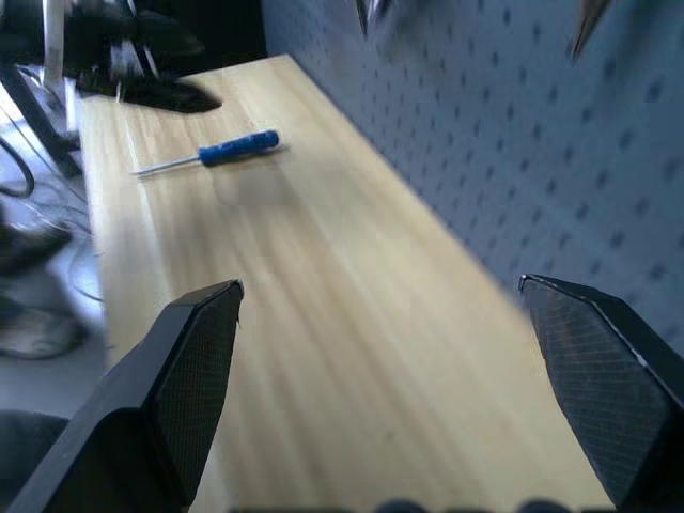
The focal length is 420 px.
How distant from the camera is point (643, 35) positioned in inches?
7.29

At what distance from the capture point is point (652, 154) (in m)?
0.20

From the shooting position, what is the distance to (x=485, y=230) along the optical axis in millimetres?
338

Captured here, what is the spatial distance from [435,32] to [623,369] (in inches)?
12.12

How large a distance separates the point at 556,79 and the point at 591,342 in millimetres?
210

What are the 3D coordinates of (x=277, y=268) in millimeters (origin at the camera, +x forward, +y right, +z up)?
(359, -51, -10)

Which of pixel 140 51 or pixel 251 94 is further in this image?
pixel 251 94

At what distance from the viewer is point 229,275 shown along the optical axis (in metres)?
0.36

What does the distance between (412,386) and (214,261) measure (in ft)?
0.64

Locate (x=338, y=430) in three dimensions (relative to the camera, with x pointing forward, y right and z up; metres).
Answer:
(0.270, 0.001, -0.111)

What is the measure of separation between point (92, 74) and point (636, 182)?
0.36 meters

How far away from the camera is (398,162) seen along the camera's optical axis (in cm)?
42.9

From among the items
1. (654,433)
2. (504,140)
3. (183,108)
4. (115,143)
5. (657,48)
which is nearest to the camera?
(654,433)

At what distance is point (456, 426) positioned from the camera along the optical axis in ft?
0.88

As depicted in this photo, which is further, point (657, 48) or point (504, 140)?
point (504, 140)

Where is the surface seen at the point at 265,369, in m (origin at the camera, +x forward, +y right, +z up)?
(0.301, -0.051, -0.080)

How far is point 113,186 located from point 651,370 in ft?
1.58

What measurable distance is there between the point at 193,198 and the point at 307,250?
14.0cm

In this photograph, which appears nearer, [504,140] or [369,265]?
[504,140]

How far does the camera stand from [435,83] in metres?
0.33

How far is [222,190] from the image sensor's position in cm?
43.0

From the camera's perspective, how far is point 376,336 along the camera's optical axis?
315 millimetres

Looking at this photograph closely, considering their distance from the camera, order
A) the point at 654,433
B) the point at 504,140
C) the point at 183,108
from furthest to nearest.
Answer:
the point at 183,108, the point at 504,140, the point at 654,433
